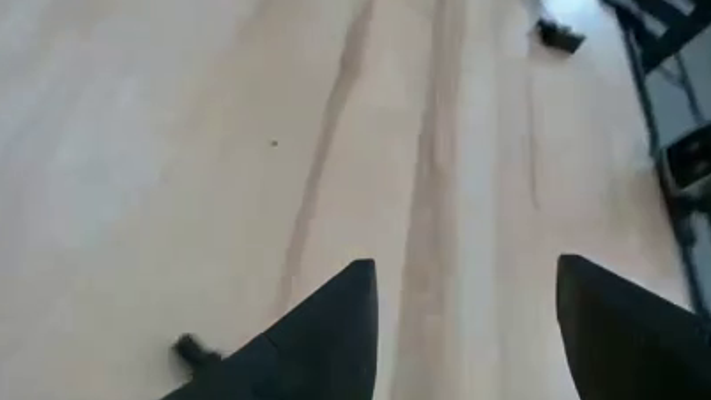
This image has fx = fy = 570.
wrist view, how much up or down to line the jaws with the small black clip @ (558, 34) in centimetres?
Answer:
1.1 cm up
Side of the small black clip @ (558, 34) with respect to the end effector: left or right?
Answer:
right
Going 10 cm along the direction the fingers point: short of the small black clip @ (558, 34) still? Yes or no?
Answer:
yes
